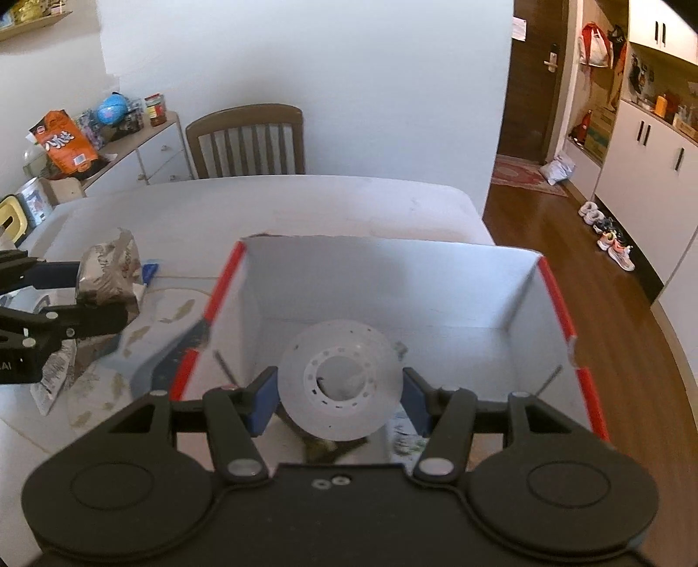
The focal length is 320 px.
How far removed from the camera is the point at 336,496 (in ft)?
0.166

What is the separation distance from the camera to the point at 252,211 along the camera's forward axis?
0.462 metres

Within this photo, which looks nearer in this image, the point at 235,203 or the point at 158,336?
the point at 158,336

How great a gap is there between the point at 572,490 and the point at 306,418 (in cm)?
10.2

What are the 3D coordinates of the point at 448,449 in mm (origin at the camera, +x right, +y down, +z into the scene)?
(21, 32, 63)

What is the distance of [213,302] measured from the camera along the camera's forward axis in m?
0.228

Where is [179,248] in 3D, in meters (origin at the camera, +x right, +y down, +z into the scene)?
(-0.250, -0.080, 0.411)

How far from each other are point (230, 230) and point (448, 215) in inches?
12.49

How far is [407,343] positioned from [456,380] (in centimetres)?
5.7

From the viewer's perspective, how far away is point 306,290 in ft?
0.928

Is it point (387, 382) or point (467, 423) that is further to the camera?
point (387, 382)

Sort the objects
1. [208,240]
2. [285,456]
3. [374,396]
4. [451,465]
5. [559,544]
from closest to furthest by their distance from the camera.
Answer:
[559,544] < [451,465] < [374,396] < [285,456] < [208,240]

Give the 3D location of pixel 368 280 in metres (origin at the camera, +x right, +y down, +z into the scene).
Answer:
(0.012, -0.019, 0.265)

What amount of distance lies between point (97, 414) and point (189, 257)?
0.239m

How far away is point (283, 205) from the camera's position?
1.540 feet

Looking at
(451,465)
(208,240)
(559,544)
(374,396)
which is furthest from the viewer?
(208,240)

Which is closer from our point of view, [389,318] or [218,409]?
[218,409]

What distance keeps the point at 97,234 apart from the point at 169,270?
271 mm

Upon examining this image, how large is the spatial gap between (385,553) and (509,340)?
0.292 metres

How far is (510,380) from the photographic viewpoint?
0.261m

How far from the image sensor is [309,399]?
0.126 metres

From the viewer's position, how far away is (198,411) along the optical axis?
0.268ft

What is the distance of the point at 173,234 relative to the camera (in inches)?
17.14
